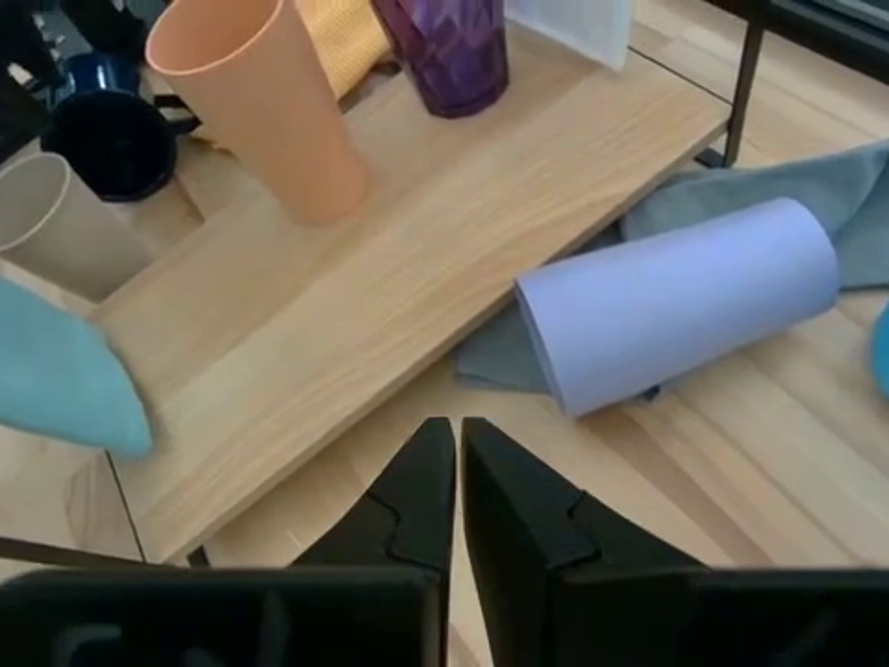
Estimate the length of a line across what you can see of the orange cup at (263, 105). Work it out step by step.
Real span ≈ 6.9 cm
Endpoints: (220, 143), (318, 58)
Span in the image = √((318 - 220)² + (143 - 58)²) = 130 px
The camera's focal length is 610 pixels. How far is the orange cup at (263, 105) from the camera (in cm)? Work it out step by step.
Distance = focal length · real span / span in the image = 610 · 6.9 / 130 = 32.4 cm
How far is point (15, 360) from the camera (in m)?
0.302
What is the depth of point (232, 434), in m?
0.338
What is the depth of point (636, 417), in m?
0.317
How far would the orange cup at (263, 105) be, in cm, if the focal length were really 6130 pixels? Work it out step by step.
Distance = focal length · real span / span in the image = 6130 · 6.9 / 130 = 325.4 cm
